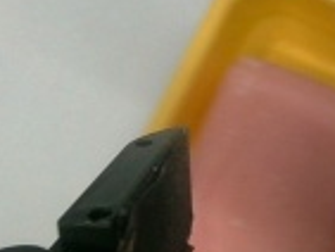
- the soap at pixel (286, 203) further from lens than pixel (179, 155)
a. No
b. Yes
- b
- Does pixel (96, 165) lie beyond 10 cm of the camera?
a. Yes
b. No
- a
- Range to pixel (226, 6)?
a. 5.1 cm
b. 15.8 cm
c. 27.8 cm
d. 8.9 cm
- b
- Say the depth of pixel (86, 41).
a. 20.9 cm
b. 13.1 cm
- a
